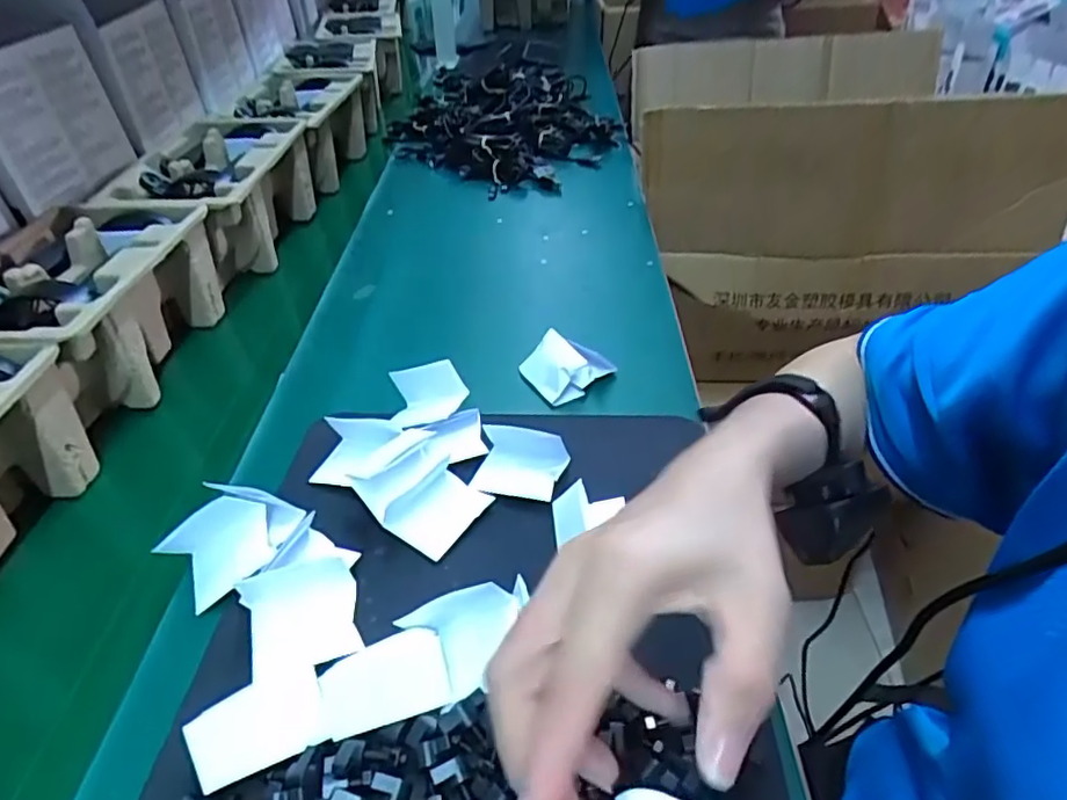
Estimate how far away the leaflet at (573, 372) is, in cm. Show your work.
Endpoints: (547, 330), (606, 376)
True size: about 6.2 cm
Size in pixels = sqrt((606 - 547)^2 + (376 - 330)^2) = 75 px
Focal length: about 670 px
Distance = focal length * true size / size in pixels = 670 * 6.2 / 75 = 55.4 cm
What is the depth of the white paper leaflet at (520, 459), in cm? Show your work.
Endpoints: (470, 485), (570, 457)
True size: about 7.1 cm
Size in pixels = sqrt((570 - 470)^2 + (485 - 457)^2) = 104 px
Distance = focal length * true size / size in pixels = 670 * 7.1 / 104 = 45.7 cm
